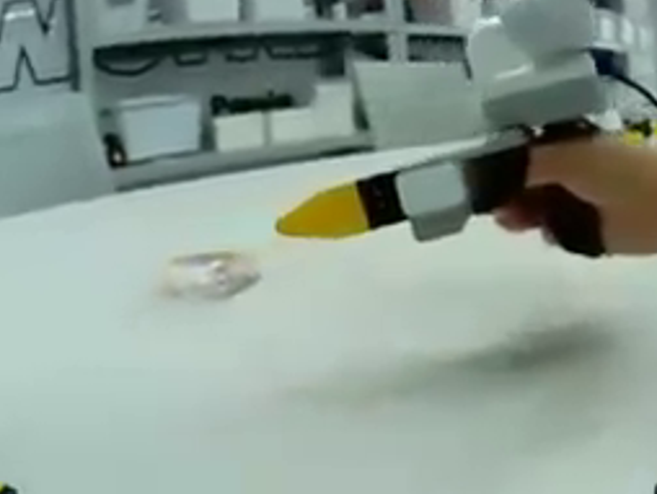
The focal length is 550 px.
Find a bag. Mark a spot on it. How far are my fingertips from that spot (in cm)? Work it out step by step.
Where the fingertips would meet: at (323, 467), depth ≈ 12.4 cm
Bag: at (208, 272), depth ≈ 44.2 cm
Forward = object depth − fingertip depth = 44.2 − 12.4 = 31.8 cm
Right of the fingertips ≈ -10.1 cm
Down from the fingertips ≈ -3.6 cm
Distance = √(forward² + right² + down²) = √(31.8² + (-10.1)² + (-3.6)²) = 33.6 cm
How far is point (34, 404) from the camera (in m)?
0.280
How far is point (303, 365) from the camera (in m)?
0.316
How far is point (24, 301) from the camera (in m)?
0.468
